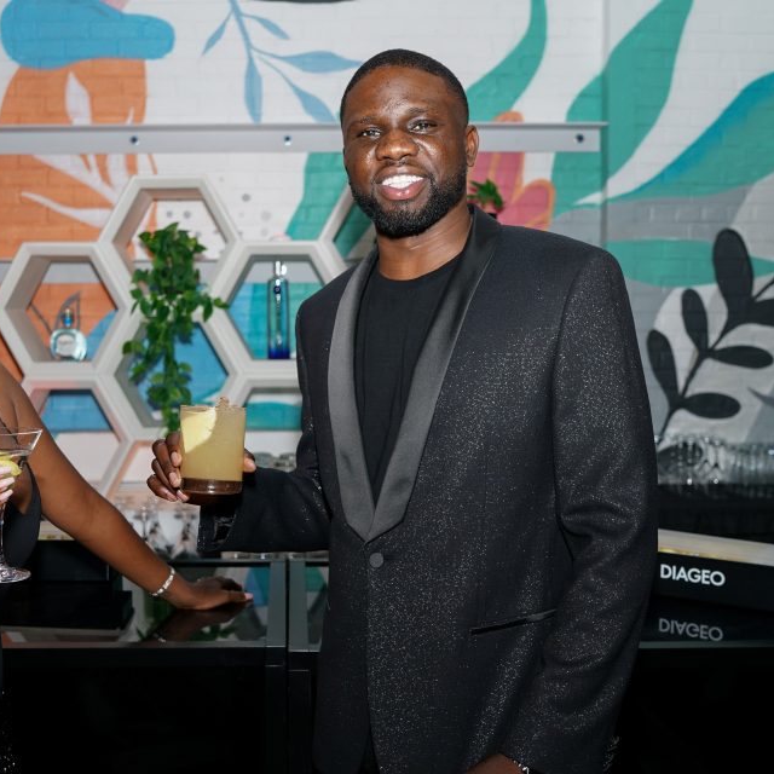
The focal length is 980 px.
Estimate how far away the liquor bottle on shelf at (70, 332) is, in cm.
452.3
